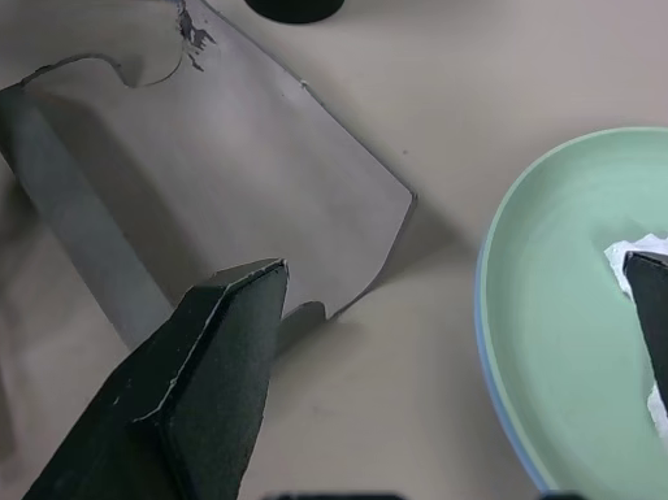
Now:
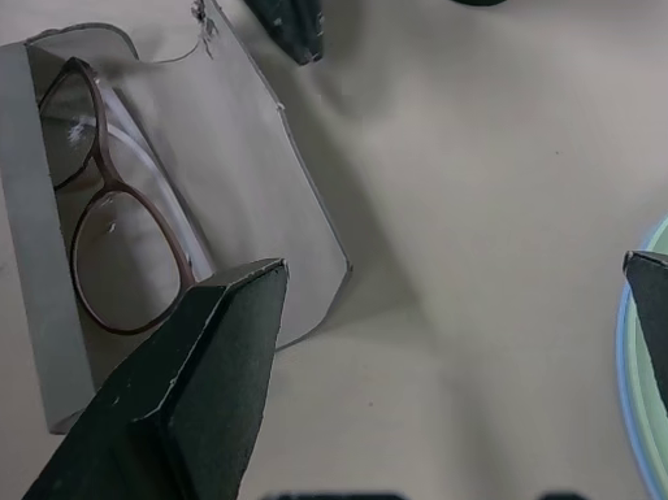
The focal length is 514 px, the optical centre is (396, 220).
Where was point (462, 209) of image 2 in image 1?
[325, 227]
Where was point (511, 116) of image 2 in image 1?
[362, 124]
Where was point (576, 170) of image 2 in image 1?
[435, 164]
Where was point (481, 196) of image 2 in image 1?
[343, 210]
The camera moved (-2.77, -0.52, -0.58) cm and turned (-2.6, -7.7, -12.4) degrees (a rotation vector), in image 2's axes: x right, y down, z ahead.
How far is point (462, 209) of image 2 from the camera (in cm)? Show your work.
Same point in image 1: (325, 227)
Lens distortion: small
Without the rotation = (325, 227) rotated by (2.6, 7.7, 12.4) degrees = (397, 196)
Parallax in x = 397 − 462 = -65 px
Pixels from centre = 397 − 396 = 1 px
Depth = (focal length × move right − pixels from centre × move ahead) / parallax = (514 × (-2.77) − 1 × (-0.58)) / (-65) = (-1423.78 − (-0.58)) / (-65) = -1423.2 / (-65) = 21.9 cm
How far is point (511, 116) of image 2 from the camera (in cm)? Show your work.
Same point in image 1: (362, 124)
Lens distortion: small
Without the rotation = (362, 124) rotated by (2.6, 7.7, 12.4) degrees = (455, 102)
Parallax in x = 455 − 511 = -56 px
Pixels from centre = 455 − 396 = 59 px
Depth = (focal length × move right − pixels from centre × move ahead) / parallax = (514 × (-2.77) − 59 × (-0.58)) / (-56) = (-1423.78 − (-34.22)) / (-56) = -1389.56 / (-56) = 24.8 cm
